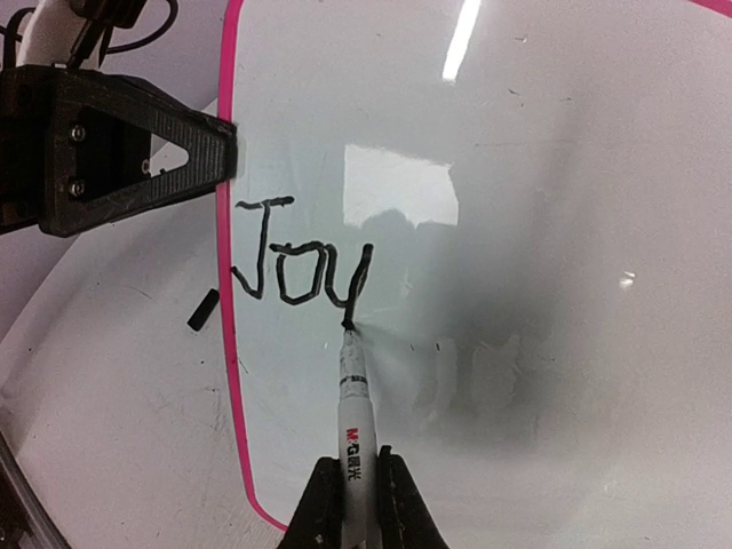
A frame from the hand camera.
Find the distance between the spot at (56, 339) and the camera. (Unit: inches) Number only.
14.5
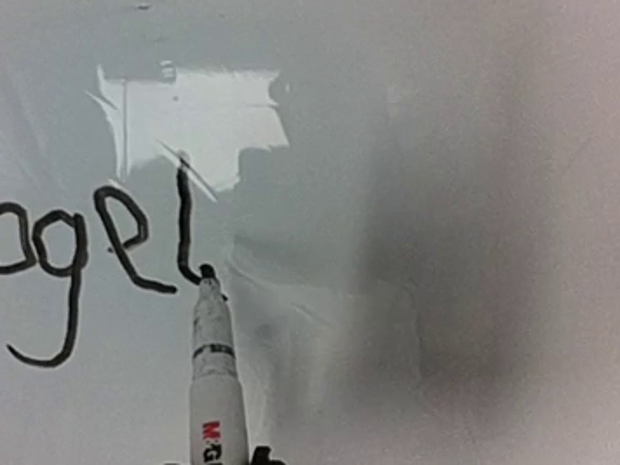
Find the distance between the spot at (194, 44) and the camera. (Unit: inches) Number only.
5.6
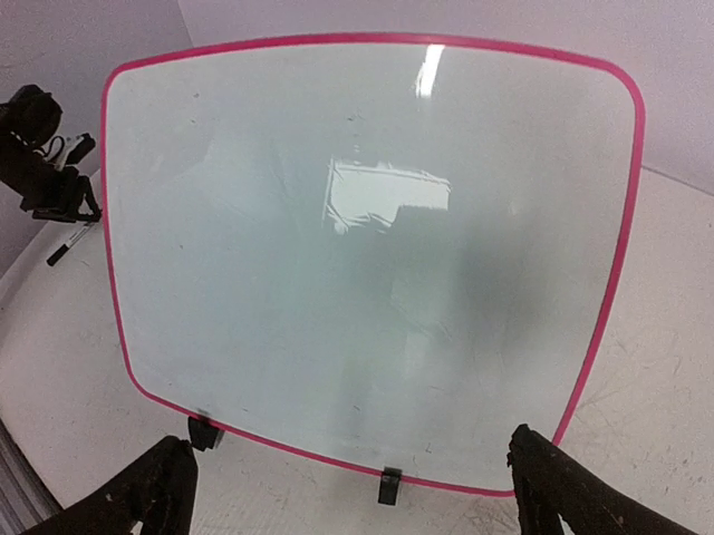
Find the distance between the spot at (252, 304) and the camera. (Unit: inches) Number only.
9.4
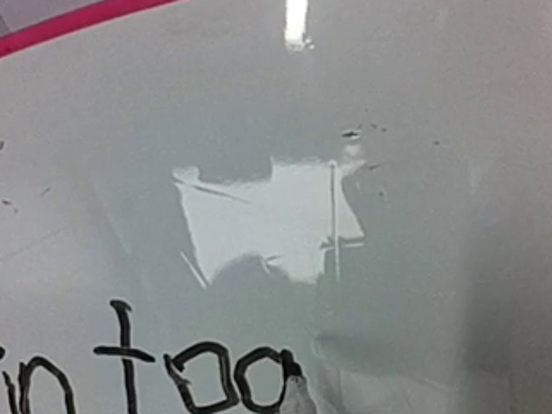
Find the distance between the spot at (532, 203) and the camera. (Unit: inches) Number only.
5.4
